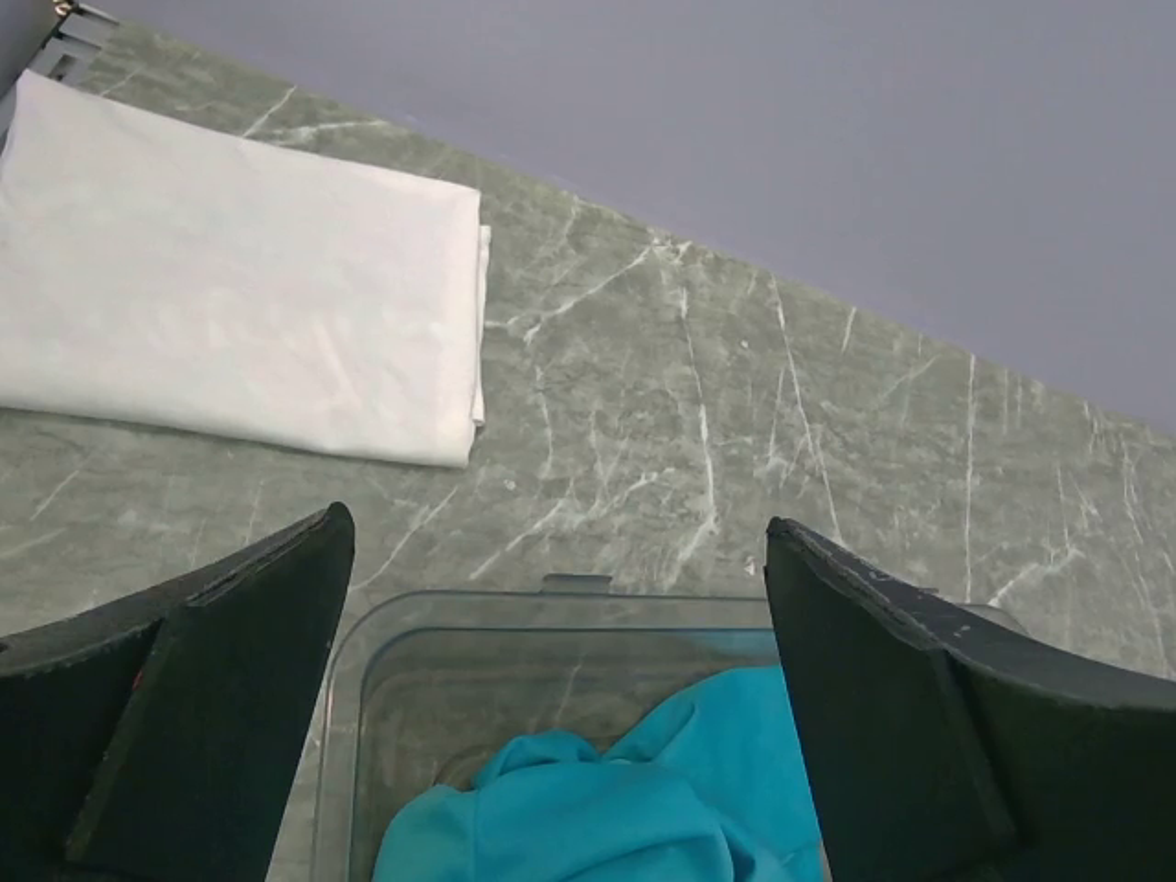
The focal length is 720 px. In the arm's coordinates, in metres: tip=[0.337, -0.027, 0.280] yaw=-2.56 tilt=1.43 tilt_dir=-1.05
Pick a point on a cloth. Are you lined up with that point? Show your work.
Cloth: pixel (203, 280)
Spot straight below the gripper: (363, 729)
Error right in the picture ~ -0.133 m
Error up in the picture ~ 0.229 m
Picture right, in the arm's axes = (cos(yaw), sin(yaw)) = (cos(-2.56), sin(-2.56)) = (-0.836, -0.549)
Picture up, in the arm's axes = (-sin(yaw), cos(yaw)) = (0.549, -0.836)
Move = error right * picture right + error up * picture up = -0.133 * (-0.836, -0.549) + 0.229 * (0.549, -0.836) = (0.237, -0.118) m
Goal = tip + move = (0.337, -0.027) + (0.237, -0.118) = (0.574, -0.145) m
Distance to move = sqrt(0.237**2 + (-0.118)**2) = 0.265 m
Lined up (within 0.02 m)? 0.265 >= 0.02, so no
